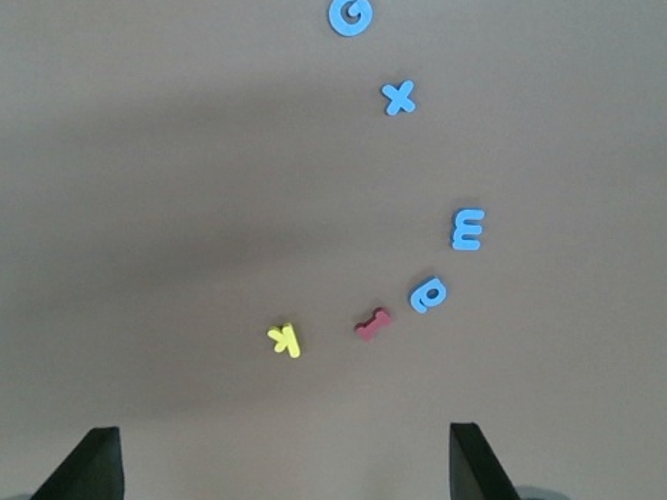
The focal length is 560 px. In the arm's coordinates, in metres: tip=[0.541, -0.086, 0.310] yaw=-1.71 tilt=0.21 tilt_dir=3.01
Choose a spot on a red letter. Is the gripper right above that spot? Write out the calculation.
Red letter: pixel (371, 325)
Going straight down, the gripper lands at: (303, 180)
Gap right in the picture ~ 0.058 m
Gap up in the picture ~ -0.135 m
Picture right, in the arm's axes = (cos(yaw), sin(yaw)) = (cos(-1.71), sin(-1.71)) = (-0.139, -0.990)
Picture up, in the arm's axes = (-sin(yaw), cos(yaw)) = (0.990, -0.139)
Move = gap right * picture right + gap up * picture up = 0.058 * (-0.139, -0.990) + (-0.135) * (0.990, -0.139) = (-0.142, -0.039) m
Goal = tip + move = (0.541, -0.086) + (-0.142, -0.039) = (0.399, -0.125) m
Distance to move = sqrt((-0.142)**2 + (-0.039)**2) = 0.147 m
Lined up (within 0.02 m)? 0.147 >= 0.02, so no
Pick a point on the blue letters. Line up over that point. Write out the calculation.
Blue letters: pixel (469, 232)
Going straight down, the gripper lands at: (303, 180)
Gap right in the picture ~ 0.141 m
Gap up in the picture ~ -0.047 m
Picture right, in the arm's axes = (cos(yaw), sin(yaw)) = (cos(-1.71), sin(-1.71)) = (-0.139, -0.990)
Picture up, in the arm's axes = (-sin(yaw), cos(yaw)) = (0.990, -0.139)
Move = gap right * picture right + gap up * picture up = 0.141 * (-0.139, -0.990) + (-0.047) * (0.990, -0.139) = (-0.066, -0.133) m
Goal = tip + move = (0.541, -0.086) + (-0.066, -0.133) = (0.475, -0.219) m
Distance to move = sqrt((-0.066)**2 + (-0.133)**2) = 0.148 m
Lined up already (within 0.02 m)? 0.148 >= 0.02, so no
